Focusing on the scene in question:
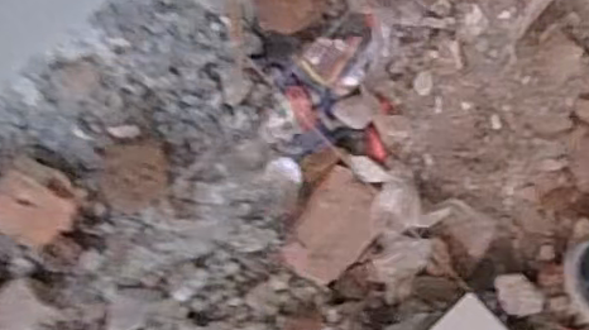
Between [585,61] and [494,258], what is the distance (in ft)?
0.846

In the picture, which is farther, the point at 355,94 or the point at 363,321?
the point at 355,94

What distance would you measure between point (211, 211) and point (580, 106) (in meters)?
0.453

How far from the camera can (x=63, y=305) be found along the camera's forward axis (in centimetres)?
89.1

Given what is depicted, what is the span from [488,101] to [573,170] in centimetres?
12.7

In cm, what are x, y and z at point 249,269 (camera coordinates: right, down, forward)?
(-5.3, 12.4, 89.4)

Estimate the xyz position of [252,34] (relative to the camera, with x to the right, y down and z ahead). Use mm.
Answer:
(-53, -162, 947)

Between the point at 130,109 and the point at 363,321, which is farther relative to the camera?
the point at 130,109

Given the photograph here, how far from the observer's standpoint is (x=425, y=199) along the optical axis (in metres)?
0.891

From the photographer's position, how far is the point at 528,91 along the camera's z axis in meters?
0.908

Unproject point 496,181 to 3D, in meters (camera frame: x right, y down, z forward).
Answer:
(0.239, 0.020, 0.895)

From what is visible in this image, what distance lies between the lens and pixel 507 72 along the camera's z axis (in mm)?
917

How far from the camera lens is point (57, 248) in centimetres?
89.7

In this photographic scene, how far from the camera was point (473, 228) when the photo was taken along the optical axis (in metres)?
0.871

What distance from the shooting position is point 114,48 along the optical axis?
36.76 inches

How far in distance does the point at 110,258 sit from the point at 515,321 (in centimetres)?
46.9

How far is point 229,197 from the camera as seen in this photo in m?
0.886

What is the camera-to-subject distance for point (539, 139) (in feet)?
2.936

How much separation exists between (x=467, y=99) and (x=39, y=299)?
0.558 m

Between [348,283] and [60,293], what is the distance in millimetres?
339
